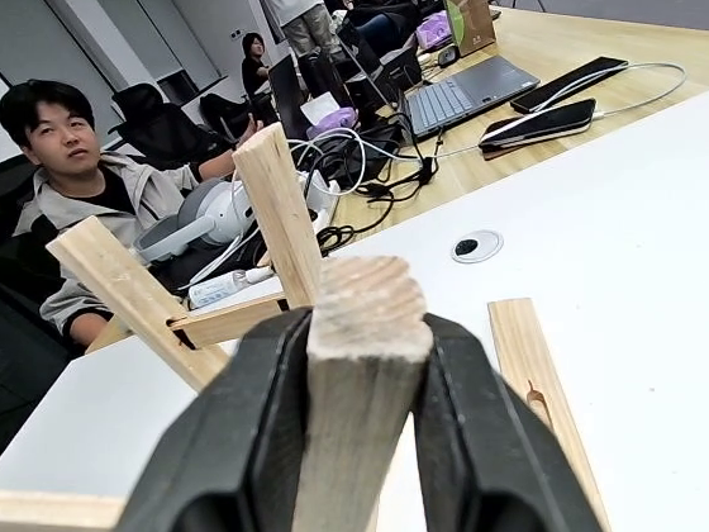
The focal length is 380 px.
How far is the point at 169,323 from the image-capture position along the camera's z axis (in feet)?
0.68

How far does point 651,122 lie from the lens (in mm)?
418

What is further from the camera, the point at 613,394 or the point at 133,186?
the point at 133,186

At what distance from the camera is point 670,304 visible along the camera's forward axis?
0.26 meters

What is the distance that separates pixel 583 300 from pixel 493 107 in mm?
459

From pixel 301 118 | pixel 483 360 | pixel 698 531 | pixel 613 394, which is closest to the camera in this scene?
pixel 483 360

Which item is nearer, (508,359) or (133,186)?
(508,359)

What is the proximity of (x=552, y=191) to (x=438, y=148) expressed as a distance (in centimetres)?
26.5

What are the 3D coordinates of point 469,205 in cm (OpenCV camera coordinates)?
(13.3, -6.9, 44.9)

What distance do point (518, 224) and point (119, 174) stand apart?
965 millimetres

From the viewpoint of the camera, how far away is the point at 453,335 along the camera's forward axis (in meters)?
0.07

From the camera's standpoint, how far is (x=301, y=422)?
7.8 centimetres

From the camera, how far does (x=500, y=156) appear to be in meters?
0.52

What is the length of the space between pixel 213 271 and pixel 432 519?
618mm

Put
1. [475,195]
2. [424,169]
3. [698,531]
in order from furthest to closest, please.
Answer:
[424,169], [475,195], [698,531]

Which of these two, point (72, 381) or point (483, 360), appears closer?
point (483, 360)

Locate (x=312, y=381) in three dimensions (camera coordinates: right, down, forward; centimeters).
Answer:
(-0.8, 2.3, 7.4)

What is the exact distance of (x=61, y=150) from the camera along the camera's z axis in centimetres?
90.5

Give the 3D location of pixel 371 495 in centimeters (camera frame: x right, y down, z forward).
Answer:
(0.4, 5.9, 9.4)

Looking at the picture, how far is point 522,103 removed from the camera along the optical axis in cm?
58.7

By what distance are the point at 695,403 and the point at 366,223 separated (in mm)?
413

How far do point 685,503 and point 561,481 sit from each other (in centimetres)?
20.2

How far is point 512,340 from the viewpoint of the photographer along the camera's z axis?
273 millimetres
